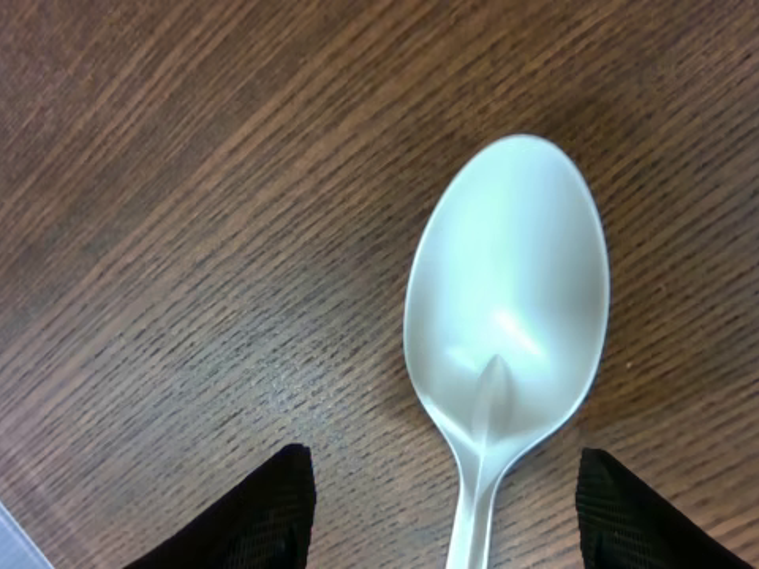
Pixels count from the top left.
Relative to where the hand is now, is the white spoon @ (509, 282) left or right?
right

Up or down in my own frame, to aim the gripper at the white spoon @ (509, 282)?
up

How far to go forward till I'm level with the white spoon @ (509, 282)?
approx. 1.9 cm

